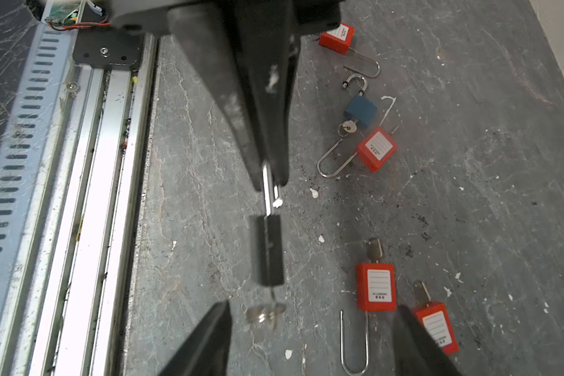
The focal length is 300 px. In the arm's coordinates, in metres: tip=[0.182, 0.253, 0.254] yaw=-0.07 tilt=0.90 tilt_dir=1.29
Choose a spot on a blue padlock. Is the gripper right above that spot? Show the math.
Blue padlock: at (360, 112)
Where the gripper would land: (249, 296)
Offset right in the image ~ 0.134 m
Offset up in the image ~ 0.216 m
Image right, in the arm's axes = (cos(yaw), sin(yaw)) = (cos(-0.07), sin(-0.07)) = (0.998, -0.070)
Image up, in the arm's axes = (-sin(yaw), cos(yaw)) = (0.070, 0.998)
Move = offset right * image right + offset up * image up = 0.134 * (0.998, -0.070) + 0.216 * (0.070, 0.998) = (0.149, 0.206) m
Goal = tip + move = (0.182, 0.253) + (0.149, 0.206) = (0.331, 0.459) m
Length of the move = sqrt(0.149**2 + 0.206**2) = 0.254 m
Lined up (within 0.02 m)? 0.254 >= 0.02, so no
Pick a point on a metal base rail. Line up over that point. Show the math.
Metal base rail: at (89, 157)
Where the gripper would land: (249, 296)
Offset right in the image ~ -0.184 m
Offset up in the image ~ 0.133 m
Image right, in the arm's axes = (cos(yaw), sin(yaw)) = (cos(-0.07), sin(-0.07)) = (0.998, -0.070)
Image up, in the arm's axes = (-sin(yaw), cos(yaw)) = (0.070, 0.998)
Move = offset right * image right + offset up * image up = -0.184 * (0.998, -0.070) + 0.133 * (0.070, 0.998) = (-0.174, 0.146) m
Goal = tip + move = (0.182, 0.253) + (-0.174, 0.146) = (0.008, 0.399) m
Length of the move = sqrt((-0.174)**2 + 0.146**2) = 0.227 m
Lined up before moving (within 0.02 m)? 0.227 >= 0.02, so no
